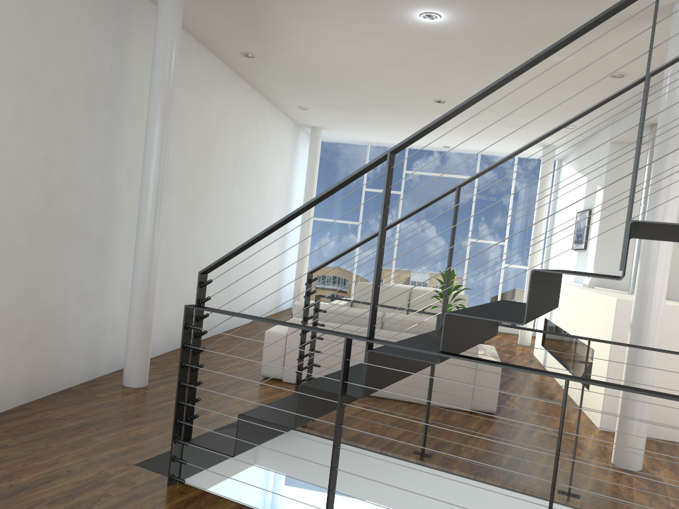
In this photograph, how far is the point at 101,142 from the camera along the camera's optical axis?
11.2 ft

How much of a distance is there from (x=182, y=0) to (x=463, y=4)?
5.37ft

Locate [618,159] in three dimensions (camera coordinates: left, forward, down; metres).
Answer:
(-2.61, 5.49, -1.03)

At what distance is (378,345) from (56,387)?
1949 millimetres

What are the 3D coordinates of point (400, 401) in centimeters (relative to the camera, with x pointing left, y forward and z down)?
(-41, 388, 87)

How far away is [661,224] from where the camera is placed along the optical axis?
5.31ft

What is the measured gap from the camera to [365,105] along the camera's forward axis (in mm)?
5955

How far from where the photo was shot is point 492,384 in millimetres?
3787

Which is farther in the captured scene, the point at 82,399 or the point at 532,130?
the point at 532,130

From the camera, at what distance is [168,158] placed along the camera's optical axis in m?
3.53

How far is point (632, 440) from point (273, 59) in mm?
3701

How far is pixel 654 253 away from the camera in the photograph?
300cm

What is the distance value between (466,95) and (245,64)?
1.93 m

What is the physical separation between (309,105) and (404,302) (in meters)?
2.38

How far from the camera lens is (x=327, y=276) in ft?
28.1

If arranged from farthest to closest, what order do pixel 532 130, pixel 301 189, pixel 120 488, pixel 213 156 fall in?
pixel 301 189, pixel 532 130, pixel 213 156, pixel 120 488

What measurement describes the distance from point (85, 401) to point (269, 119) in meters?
3.99

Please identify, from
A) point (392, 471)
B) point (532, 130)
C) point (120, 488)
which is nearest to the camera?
point (120, 488)

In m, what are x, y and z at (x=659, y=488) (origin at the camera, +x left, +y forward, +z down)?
(-1.54, 2.83, 1.05)

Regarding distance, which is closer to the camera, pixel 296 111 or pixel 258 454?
pixel 258 454

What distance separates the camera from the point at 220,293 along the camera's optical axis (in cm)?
554

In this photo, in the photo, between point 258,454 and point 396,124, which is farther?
point 396,124

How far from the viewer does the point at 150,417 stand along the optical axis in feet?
9.99
